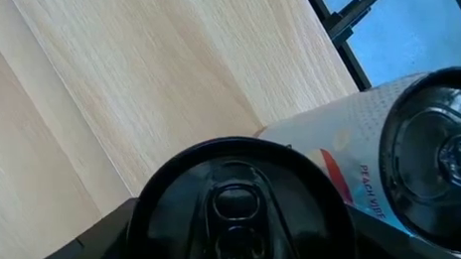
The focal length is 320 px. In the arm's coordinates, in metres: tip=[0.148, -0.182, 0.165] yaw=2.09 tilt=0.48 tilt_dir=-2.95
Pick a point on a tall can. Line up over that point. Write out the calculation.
Tall can: pixel (241, 232)
Where the gripper would land: (229, 218)
Gap right in the image ~ -0.003 m
Gap up in the image ~ -0.002 m
Image right, in the arm's axes = (cos(yaw), sin(yaw)) = (cos(2.09), sin(2.09)) = (-0.496, 0.868)
Image up, in the arm's axes = (-sin(yaw), cos(yaw)) = (-0.868, -0.496)
Move = gap right * image right + gap up * image up = -0.003 * (-0.496, 0.868) + (-0.002) * (-0.868, -0.496) = (0.003, -0.002) m
Goal = tip + move = (0.148, -0.182) + (0.003, -0.002) = (0.151, -0.184) m
Distance to move = sqrt(0.003**2 + (-0.002)**2) = 0.004 m
Lined up already (within 0.02 m)? 0.004 < 0.02, so yes
